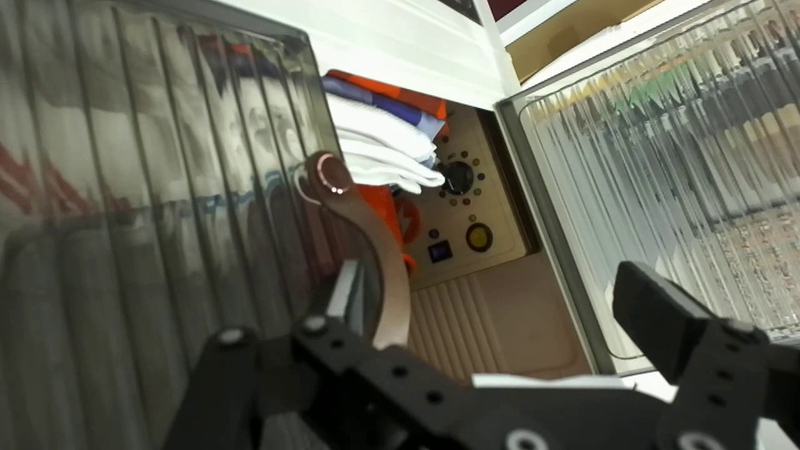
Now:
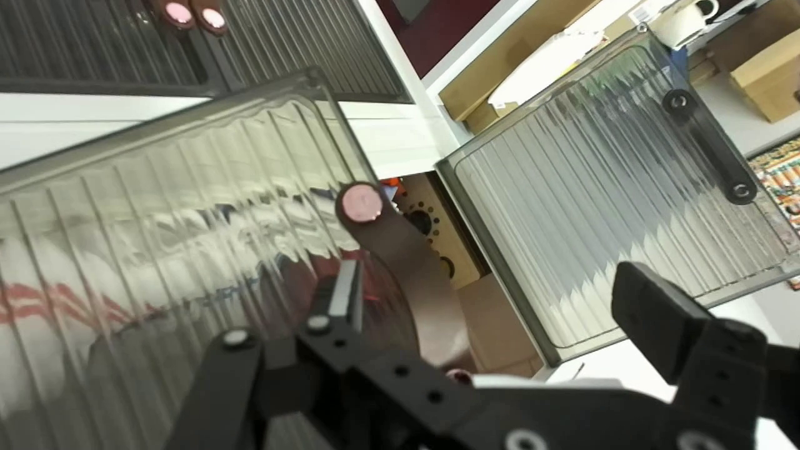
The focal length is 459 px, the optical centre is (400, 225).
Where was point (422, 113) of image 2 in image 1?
[489, 40]
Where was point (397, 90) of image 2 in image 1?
[466, 4]
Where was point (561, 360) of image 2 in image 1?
[617, 372]
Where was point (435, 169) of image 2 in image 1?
[494, 109]
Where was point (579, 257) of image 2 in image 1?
[665, 249]
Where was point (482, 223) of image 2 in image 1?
[544, 187]
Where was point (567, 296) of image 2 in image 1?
hidden
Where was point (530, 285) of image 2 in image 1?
[592, 275]
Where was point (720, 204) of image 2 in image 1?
out of view
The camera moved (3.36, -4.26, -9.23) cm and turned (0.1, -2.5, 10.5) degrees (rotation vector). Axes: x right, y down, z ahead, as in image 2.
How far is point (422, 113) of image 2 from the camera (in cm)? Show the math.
In image 1: (489, 40)
Lens distortion: small
Without the rotation = (489, 40) rotated by (-0.1, 2.5, -10.5) degrees = (474, 24)
Disparity in y = 24 - 113 = -89 px
Pixels from centre = 24 - 225 = -201 px
Depth = (focal length · move down - pixels from centre · move ahead) / disparity = (459 · (-4.26) - (-201) · (-9.23)) / (-89) = (-1955.34 - 1855.23) / (-89) = -3810.57 / (-89) = 42.8 cm
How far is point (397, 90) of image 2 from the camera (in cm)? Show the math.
In image 1: (466, 4)
Lens distortion: small
Without the rotation = (466, 4) rotated by (-0.1, 2.5, -10.5) degrees = (445, -6)
Disparity in y = -6 - 90 = -96 px
Pixels from centre = -6 - 225 = -231 px
Depth = (focal length · move down - pixels from centre · move ahead) / disparity = (459 · (-4.26) - (-231) · (-9.23)) / (-96) = (-1955.34 - 2132.13) / (-96) = -4087.47 / (-96) = 42.6 cm
